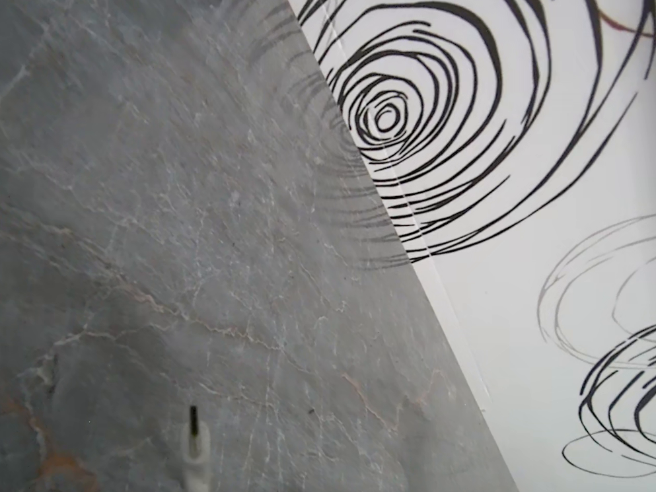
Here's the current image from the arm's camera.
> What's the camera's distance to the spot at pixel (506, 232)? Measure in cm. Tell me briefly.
I'd say 45.5 cm.
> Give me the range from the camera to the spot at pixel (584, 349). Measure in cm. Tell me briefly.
Roughly 54.1 cm from the viewpoint.
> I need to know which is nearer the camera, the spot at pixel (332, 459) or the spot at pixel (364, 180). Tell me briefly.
That's the spot at pixel (332, 459).
